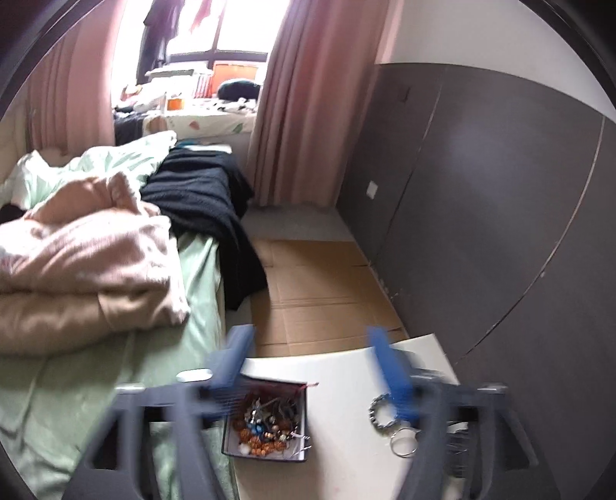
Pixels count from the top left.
Input: In three-dimensional space, how far apart are point x=488, y=351 and point x=402, y=252? Tell me briefly.
Output: I get 62.9 cm.
Input: In three-dimensional space, how far apart are point x=253, y=109 and point x=122, y=280? Tell me briefly.
Output: I get 139.1 cm.
Input: In three-dimensional space, how far apart are point x=467, y=246 and point x=359, y=424? Tell me briefly.
Output: I get 71.8 cm.
Input: Taking 20 cm as the threshold, is point x=122, y=280 beyond it from the camera?
Output: Yes.
Input: How far is point x=253, y=109 from where the picture was taken? Tell me briefly.
Output: Depth: 124.4 cm.
Input: Point x=402, y=252 closer than point x=488, y=351?
Output: No.
